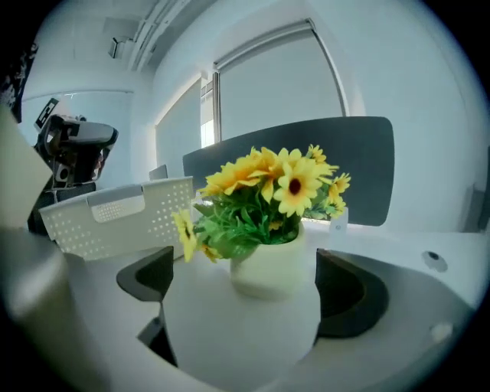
Q1. Give the depth of the smooth white round pot seen at [271, 263] relative to the camera.
(A) 4.7 cm
(B) 10.0 cm
(C) 21.4 cm
A1. (B) 10.0 cm

Q2. From this vantage point, how far off is the surface at [223, 95]?
(A) 111.9 cm
(B) 64.1 cm
A2. (B) 64.1 cm

Q3. is the surface at [201, 290] closer than 6 cm to the camera
(A) No
(B) Yes
A3. (A) No

Q4. the depth at the surface at [265, 107]?
(A) 33.7 cm
(B) 22.1 cm
(C) 51.5 cm
A4. (C) 51.5 cm

Q5. is the surface at [197, 172] closer than 30 cm to the camera
(A) Yes
(B) No
A5. (B) No

